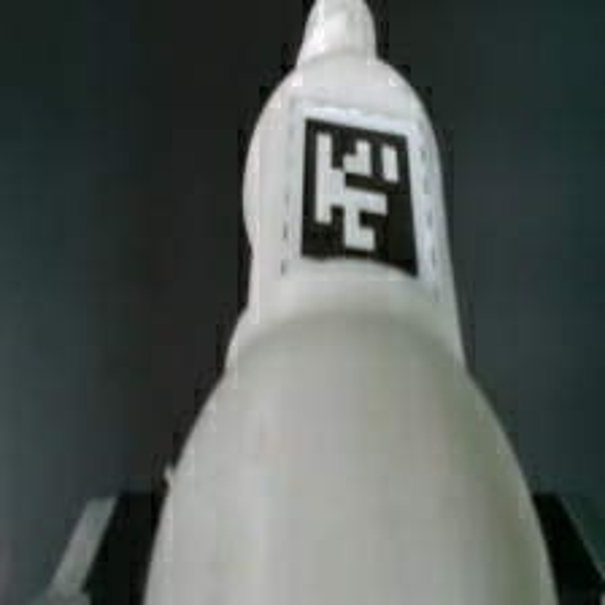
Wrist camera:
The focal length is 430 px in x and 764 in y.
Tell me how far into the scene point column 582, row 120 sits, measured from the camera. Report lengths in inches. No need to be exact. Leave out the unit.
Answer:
10
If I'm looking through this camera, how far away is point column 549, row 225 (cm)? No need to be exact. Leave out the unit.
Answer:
24
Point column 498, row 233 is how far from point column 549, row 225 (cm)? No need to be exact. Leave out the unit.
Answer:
3
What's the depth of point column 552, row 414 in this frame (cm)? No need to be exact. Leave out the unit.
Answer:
23
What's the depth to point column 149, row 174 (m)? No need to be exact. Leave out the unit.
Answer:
0.21
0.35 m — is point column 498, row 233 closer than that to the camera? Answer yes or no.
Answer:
Yes.
